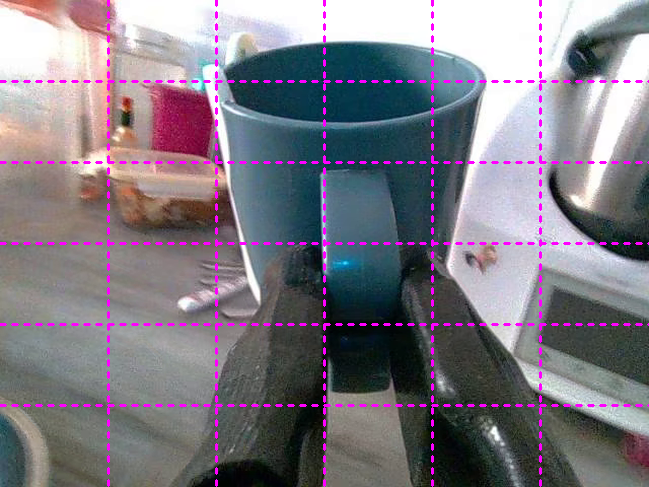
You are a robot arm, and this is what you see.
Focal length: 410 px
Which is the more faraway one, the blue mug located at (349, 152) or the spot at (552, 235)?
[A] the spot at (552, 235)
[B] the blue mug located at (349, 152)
A
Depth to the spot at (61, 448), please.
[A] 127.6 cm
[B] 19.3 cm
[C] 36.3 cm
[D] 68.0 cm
B
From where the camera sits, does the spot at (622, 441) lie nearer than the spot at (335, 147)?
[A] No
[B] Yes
A
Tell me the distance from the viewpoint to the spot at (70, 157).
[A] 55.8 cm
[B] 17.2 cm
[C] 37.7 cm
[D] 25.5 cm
C
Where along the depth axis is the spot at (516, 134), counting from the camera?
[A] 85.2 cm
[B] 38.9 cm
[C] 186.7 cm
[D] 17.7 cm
B
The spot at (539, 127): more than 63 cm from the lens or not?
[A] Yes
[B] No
B
